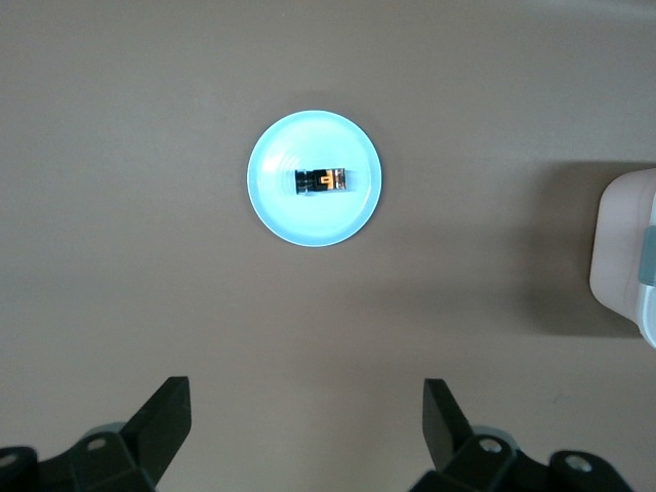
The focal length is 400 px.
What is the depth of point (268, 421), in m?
0.62
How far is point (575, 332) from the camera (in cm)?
59.4
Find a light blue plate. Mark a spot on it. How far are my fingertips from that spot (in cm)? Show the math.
Where the fingertips would meet: at (306, 400), depth ≈ 16.4 cm
Light blue plate: at (309, 140), depth ≈ 55.2 cm
Forward = object depth - fingertip depth = 55.2 - 16.4 = 38.8 cm
Right of the fingertips ≈ -2.1 cm
Down from the fingertips ≈ -21.5 cm
Total distance = √(forward² + right² + down²) = √(38.8² + (-2.1)² + (-21.5)²) = 44.4 cm
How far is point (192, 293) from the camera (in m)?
0.59
